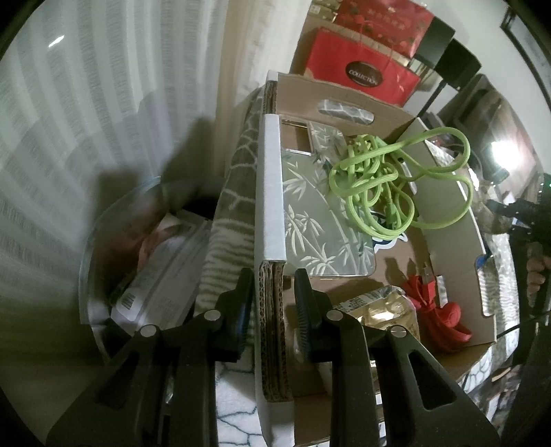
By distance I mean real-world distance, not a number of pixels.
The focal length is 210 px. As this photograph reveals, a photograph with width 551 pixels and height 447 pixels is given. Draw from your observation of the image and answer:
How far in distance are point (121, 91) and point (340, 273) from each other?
11.23 inches

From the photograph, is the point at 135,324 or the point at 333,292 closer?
the point at 333,292

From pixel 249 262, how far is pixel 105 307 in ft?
1.169

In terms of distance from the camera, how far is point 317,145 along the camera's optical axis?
0.612 ft

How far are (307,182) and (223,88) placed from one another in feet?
0.809

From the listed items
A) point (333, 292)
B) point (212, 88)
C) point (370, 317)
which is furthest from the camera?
point (212, 88)

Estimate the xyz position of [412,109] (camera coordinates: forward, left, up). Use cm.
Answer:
(84.5, -74.5, 61.2)

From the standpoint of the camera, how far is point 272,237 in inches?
3.34

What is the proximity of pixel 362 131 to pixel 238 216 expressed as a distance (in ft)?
0.566

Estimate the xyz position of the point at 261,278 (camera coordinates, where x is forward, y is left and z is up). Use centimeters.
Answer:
(8.4, 0.4, -2.2)

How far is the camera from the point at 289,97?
0.592ft

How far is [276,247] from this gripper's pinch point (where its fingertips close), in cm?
5.4

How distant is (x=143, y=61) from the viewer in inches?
6.73

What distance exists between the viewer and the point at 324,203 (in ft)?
0.518

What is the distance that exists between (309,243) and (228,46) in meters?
0.281

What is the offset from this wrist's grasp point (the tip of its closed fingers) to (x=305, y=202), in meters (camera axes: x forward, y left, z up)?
(0.025, -0.024, 0.051)

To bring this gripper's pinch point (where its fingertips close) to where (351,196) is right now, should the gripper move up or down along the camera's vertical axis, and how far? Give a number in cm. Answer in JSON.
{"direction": "up", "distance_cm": 5.4}

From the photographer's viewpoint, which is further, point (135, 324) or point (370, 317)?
point (135, 324)

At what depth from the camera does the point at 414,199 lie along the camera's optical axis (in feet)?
0.653

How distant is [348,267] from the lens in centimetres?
14.0

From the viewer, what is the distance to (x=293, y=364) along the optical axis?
109 millimetres

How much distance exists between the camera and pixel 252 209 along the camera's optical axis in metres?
0.158

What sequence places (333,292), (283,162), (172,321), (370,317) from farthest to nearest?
(172,321) → (283,162) → (333,292) → (370,317)

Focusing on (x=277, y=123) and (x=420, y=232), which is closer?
(x=277, y=123)

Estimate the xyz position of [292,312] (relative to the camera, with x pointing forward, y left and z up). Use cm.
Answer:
(12.5, -1.2, -5.6)

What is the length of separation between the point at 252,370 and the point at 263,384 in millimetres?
54

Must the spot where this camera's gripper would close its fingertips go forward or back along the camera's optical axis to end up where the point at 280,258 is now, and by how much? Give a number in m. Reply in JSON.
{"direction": "back", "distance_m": 0.050}
